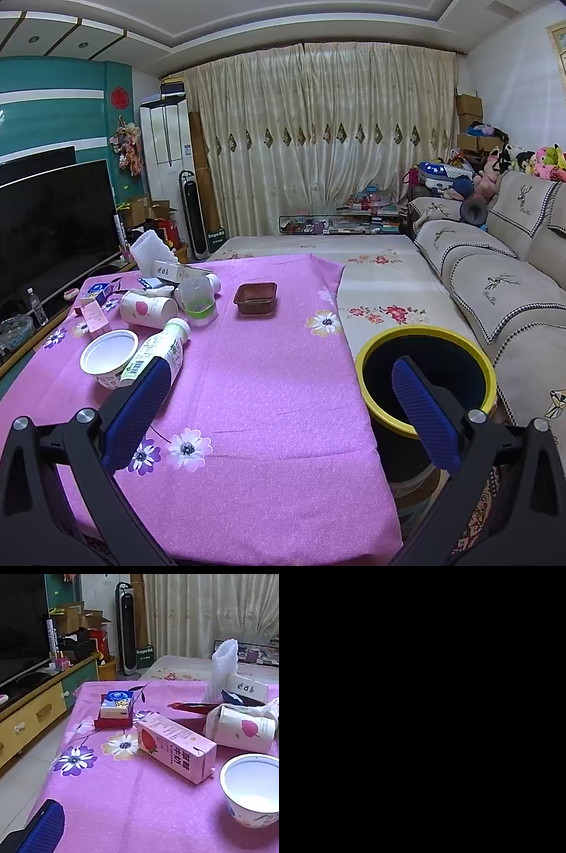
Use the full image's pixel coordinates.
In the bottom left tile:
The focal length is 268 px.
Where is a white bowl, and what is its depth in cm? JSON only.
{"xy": [258, 791], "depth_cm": 29.5}
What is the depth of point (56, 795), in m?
0.326
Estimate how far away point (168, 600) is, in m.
2.685
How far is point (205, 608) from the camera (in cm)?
267.8
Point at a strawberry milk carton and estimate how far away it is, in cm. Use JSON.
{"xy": [176, 750], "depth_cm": 34.5}
